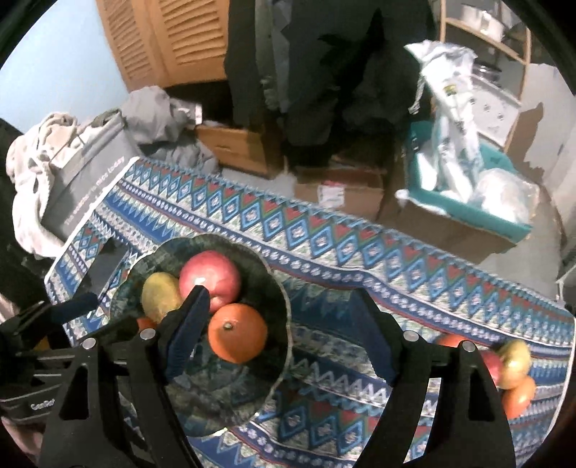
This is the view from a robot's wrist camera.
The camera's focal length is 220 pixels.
camera range to the surface at 124,85 = 721 mm
camera range to the surface at 120,252 = 325 mm
camera range to the surface at 422,217 = 388 mm
camera range to the surface at 303,94 = 387 mm
camera range to the surface at 404,255 = 246 mm
camera range to the surface at 310,404 = 166 mm
